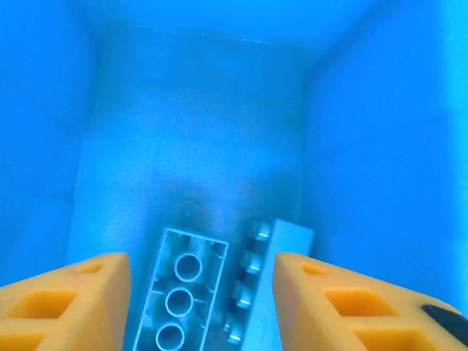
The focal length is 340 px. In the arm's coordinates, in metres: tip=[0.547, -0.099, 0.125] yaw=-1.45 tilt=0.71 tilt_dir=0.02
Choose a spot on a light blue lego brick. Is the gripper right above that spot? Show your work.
Light blue lego brick: pixel (176, 316)
Where the gripper would land: (187, 255)
Offset right in the picture ≈ -0.005 m
Offset up in the picture ≈ -0.028 m
Picture right, in the arm's axes = (cos(yaw), sin(yaw)) = (cos(-1.45), sin(-1.45)) = (0.121, -0.993)
Picture up, in the arm's axes = (-sin(yaw), cos(yaw)) = (0.993, 0.121)
Move = offset right · picture right + offset up · picture up = -0.005 · (0.121, -0.993) + (-0.028) · (0.993, 0.121) = (-0.028, 0.002) m
Goal = tip + move = (0.547, -0.099) + (-0.028, 0.002) = (0.519, -0.097) m
Length of the move = √((-0.028)² + 0.002²) = 0.028 m
Lined up (within 0.02 m)? 0.028 ≥ 0.02, so no
